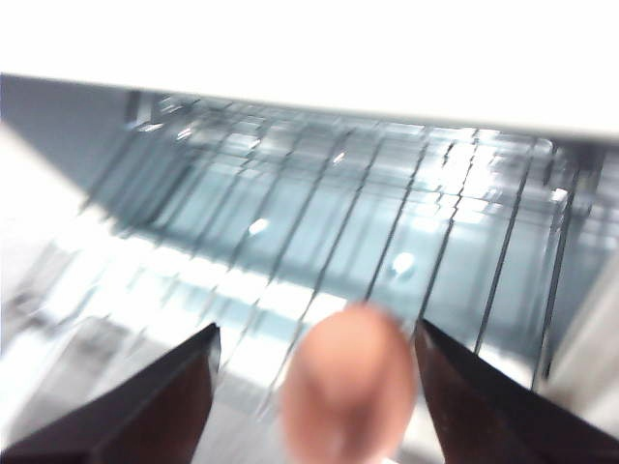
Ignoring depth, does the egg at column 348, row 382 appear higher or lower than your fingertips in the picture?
Lower.
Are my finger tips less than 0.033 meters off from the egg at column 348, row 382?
Yep.
